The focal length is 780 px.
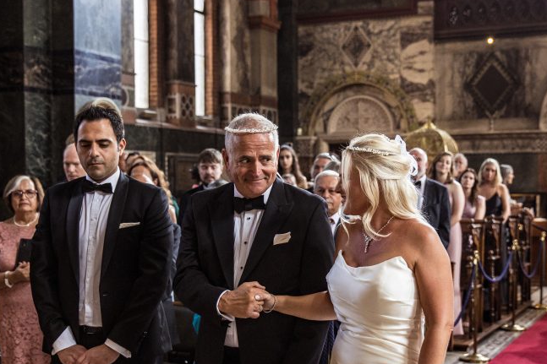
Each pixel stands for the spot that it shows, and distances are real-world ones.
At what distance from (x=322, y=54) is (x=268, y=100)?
146 centimetres

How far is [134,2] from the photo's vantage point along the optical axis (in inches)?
501

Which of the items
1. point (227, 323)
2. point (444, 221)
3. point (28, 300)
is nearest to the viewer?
point (227, 323)

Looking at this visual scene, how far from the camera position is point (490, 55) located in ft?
47.0

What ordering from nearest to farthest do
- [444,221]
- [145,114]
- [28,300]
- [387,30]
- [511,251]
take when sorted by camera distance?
1. [28,300]
2. [444,221]
3. [511,251]
4. [145,114]
5. [387,30]

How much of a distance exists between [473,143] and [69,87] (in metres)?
9.41

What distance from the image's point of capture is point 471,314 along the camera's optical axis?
24.4 ft

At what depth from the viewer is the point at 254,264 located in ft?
9.23

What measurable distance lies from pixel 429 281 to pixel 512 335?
625cm

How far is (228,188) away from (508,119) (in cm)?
1220

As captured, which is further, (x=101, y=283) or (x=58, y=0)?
(x=58, y=0)

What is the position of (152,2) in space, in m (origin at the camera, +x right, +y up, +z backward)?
(-1.96, 2.93, -12.94)

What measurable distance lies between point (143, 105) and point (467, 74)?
602 centimetres

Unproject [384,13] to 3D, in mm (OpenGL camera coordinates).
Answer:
(2152, 3260, -15211)

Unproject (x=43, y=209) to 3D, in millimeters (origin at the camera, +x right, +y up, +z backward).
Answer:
(-973, -116, -3350)

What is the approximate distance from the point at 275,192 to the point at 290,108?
13.0 m

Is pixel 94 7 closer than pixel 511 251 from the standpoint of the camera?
Yes

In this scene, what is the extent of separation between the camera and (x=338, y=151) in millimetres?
15537

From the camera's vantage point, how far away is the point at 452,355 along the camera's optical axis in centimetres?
735

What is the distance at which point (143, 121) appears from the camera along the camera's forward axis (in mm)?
12499

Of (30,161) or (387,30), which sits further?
(387,30)

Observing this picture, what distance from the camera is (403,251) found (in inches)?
97.7

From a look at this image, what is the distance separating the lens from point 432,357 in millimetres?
2381
